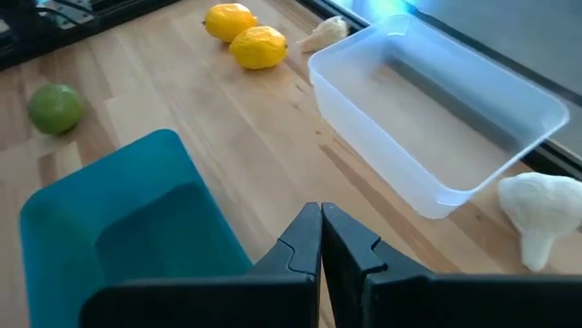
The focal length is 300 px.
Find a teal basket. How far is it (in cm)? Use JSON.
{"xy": [124, 223], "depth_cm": 27.6}
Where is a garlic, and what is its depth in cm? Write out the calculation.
Location: (330, 31)
Edges: (299, 47), (346, 23)
Size in pixels = √((346 - 299)² + (47 - 23)²) = 53 px
Physical size ≈ 6.6 cm
Distance from the camera = focal length × physical size / size in pixels = 300 × 6.6 / 53 = 37.4 cm
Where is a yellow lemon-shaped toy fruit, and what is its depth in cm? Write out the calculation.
Location: (257, 48)
Edges: (229, 47), (285, 47)
Size in pixels = 285 - 229 = 56 px
Physical size ≈ 6.9 cm
Distance from the camera = focal length × physical size / size in pixels = 300 × 6.9 / 56 = 37.0 cm
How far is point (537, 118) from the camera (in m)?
0.240
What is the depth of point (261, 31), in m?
0.354
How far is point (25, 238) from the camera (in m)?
0.202
